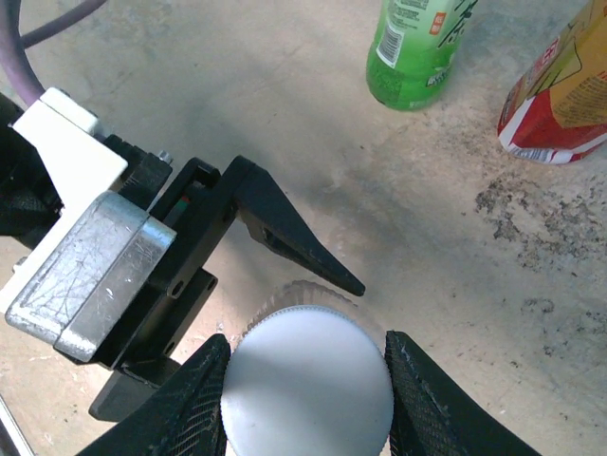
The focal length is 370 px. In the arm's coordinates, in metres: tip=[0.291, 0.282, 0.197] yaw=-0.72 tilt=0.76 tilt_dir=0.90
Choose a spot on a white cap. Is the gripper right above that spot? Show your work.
White cap: at (308, 384)
Where the gripper would land: (309, 352)
Gap right in the picture ≈ 0.001 m
Gap up in the picture ≈ -0.006 m
Picture right, in the arm's axes = (cos(yaw), sin(yaw)) = (cos(-0.72), sin(-0.72)) = (0.752, -0.659)
Picture up, in the arm's axes = (-sin(yaw), cos(yaw)) = (0.659, 0.752)
Move = gap right × picture right + gap up × picture up = 0.001 × (0.752, -0.659) + (-0.006) × (0.659, 0.752) = (-0.003, -0.005) m
New position = tip + move = (0.291, 0.282) + (-0.003, -0.005) = (0.288, 0.277) m
Distance to move = √((-0.003)² + (-0.005)²) = 0.006 m
Lined up (within 0.02 m)? 0.006 < 0.02, so yes
